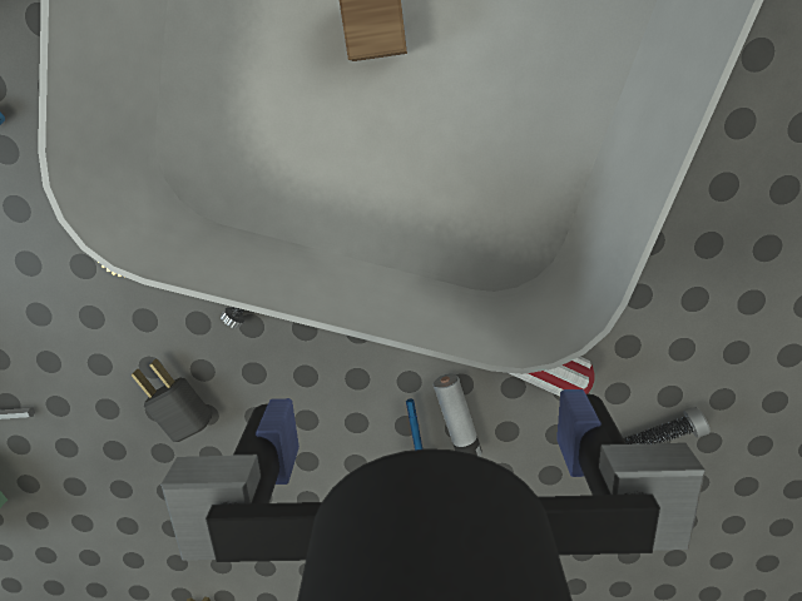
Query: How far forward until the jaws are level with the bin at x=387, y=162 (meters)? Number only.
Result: 0.103
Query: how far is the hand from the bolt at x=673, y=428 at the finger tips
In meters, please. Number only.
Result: 0.177
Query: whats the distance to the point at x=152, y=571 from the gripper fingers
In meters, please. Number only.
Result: 0.278
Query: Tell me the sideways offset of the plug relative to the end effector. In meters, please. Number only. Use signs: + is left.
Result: 0.132
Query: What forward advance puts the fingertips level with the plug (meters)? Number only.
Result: 0.087
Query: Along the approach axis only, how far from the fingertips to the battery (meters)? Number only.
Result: 0.087
